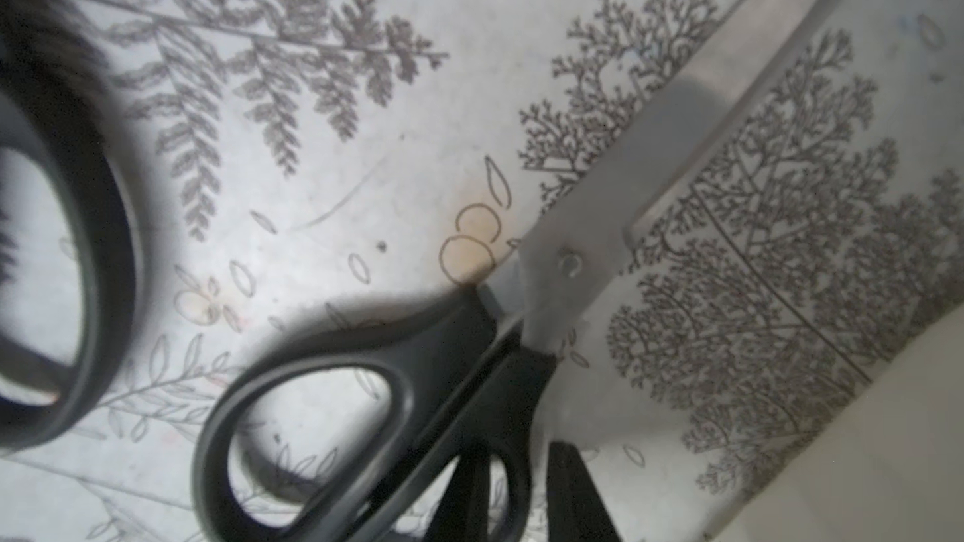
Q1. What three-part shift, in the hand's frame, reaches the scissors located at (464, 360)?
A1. 1.1 cm left; 2.7 cm up; 0.2 cm forward

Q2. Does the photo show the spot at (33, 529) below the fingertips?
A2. yes

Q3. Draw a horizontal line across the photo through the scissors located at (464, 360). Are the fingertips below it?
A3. yes

